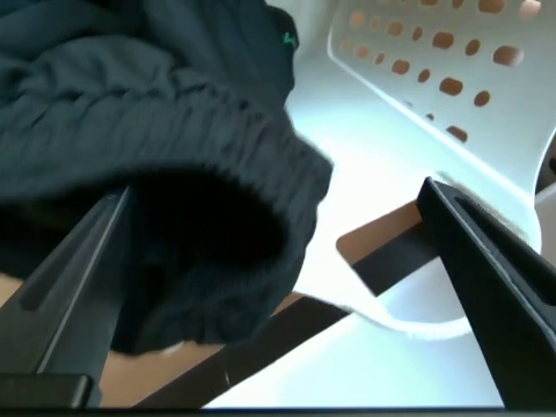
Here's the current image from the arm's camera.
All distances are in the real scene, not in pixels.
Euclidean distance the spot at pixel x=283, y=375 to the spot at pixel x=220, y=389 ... 12.6 cm
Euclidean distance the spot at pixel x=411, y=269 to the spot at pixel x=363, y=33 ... 46.6 cm
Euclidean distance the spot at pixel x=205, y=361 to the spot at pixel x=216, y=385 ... 5.5 cm
